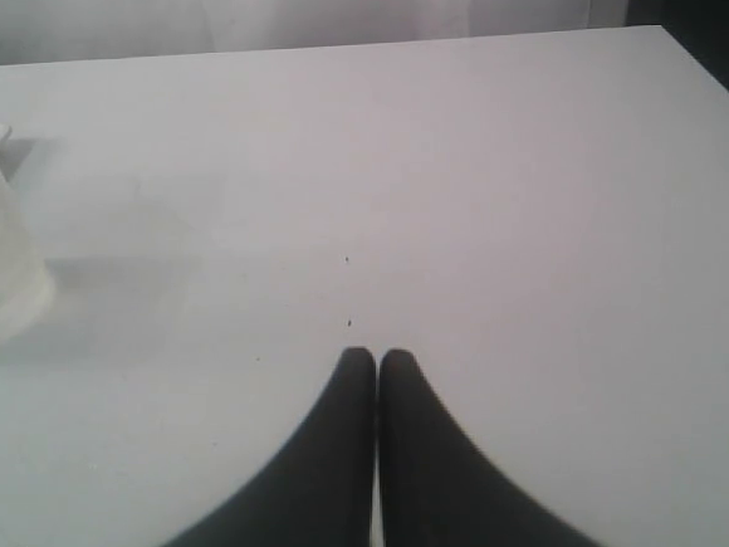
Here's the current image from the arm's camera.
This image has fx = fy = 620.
> How far does the spot at pixel (54, 370) sit from the spot at pixel (580, 377)?
(A) 57.0 centimeters
(B) 24.6 centimeters
(C) 16.1 centimeters
(D) 37.5 centimeters
(B) 24.6 centimeters
> Need the farther of the spot at pixel (512, 91) and the spot at pixel (54, 370) from the camera.
(A) the spot at pixel (54, 370)
(B) the spot at pixel (512, 91)
(B) the spot at pixel (512, 91)
> I'd like to know how much farther the spot at pixel (65, 81) is than the spot at pixel (299, 458) from where the camera is.
(A) 19.9 centimeters
(B) 54.6 centimeters
(C) 12.0 centimeters
(D) 33.0 centimeters
(B) 54.6 centimeters
> Looking at this photo, what's the depth of the spot at pixel (94, 479)?
(A) 113.1 centimeters
(B) 12.1 centimeters
(C) 25.5 centimeters
(D) 53.7 centimeters
(C) 25.5 centimeters
> What's the distance to the spot at pixel (580, 377) from the camera position?
(A) 47.2 centimeters
(B) 81.7 centimeters
(C) 27.2 centimeters
(C) 27.2 centimeters
> The spot at pixel (79, 435) is how far from the camera?
(A) 27.3 centimeters
(B) 87.7 centimeters
(C) 48.9 centimeters
(A) 27.3 centimeters
> If you measured straight from the spot at pixel (65, 81) to the spot at pixel (79, 435) with a ruler, what would you get?
(A) 90.7 centimeters
(B) 25.1 centimeters
(C) 47.7 centimeters
(C) 47.7 centimeters
